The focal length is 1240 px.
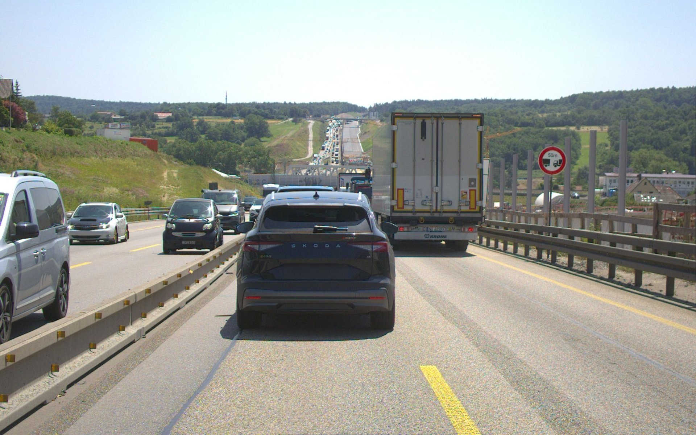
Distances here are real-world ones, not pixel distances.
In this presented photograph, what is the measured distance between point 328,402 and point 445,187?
25.5m

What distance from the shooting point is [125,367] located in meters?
11.1

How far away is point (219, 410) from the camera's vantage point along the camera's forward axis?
29.6 feet

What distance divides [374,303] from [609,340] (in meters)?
2.68

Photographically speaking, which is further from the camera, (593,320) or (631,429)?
(593,320)

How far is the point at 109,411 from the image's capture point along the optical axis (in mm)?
8767

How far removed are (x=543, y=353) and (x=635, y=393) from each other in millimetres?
2566

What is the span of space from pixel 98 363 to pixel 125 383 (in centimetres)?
39

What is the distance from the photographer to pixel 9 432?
7.71 meters

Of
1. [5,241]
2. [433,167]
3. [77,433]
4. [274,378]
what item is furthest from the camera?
[433,167]

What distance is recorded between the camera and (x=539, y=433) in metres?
8.16

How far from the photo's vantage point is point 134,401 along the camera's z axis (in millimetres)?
9280

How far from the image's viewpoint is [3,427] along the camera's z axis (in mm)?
7617

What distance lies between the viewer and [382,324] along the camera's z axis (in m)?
13.8

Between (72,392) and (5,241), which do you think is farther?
(5,241)

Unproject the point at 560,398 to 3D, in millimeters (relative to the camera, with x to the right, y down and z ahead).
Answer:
(1659, 1418, 9579)

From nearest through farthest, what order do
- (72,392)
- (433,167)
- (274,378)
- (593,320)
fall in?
(72,392), (274,378), (593,320), (433,167)

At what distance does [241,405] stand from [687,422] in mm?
3185

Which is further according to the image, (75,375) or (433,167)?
(433,167)

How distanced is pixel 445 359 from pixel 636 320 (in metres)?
5.11

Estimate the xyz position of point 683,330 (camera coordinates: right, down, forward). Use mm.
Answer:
(4080, 1402, 14988)

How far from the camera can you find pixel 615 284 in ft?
74.5

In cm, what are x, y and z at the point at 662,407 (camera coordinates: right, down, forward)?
(236, 144, 928)
